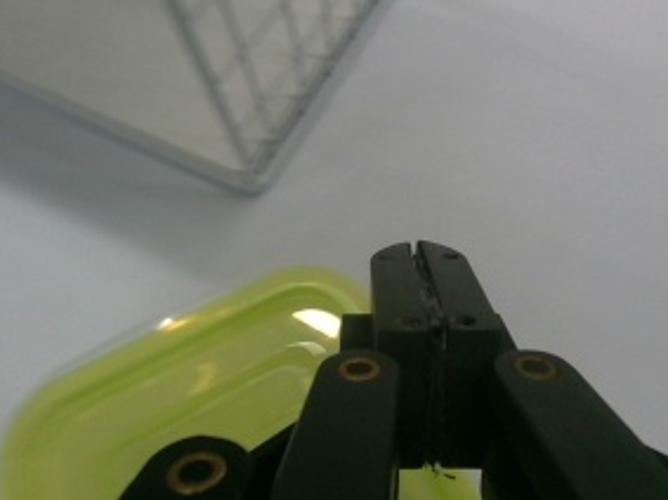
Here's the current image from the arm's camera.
Q: From this vantage point, how far off is the spot at [426, 237] in millimetres?
A: Approximately 209 mm
Q: Give a pixel on any container, and its distance along the optical axis in millimetres.
A: [213, 409], 191 mm
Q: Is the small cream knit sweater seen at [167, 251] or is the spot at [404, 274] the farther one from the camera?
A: No small cream knit sweater in this image
